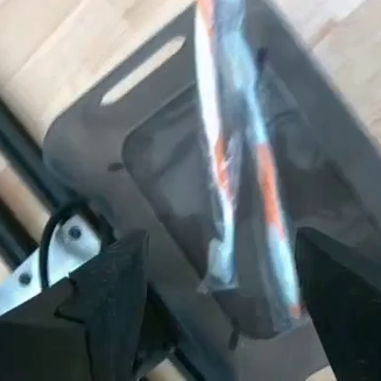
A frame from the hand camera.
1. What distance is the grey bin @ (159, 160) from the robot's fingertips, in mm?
I'd put it at 165 mm.
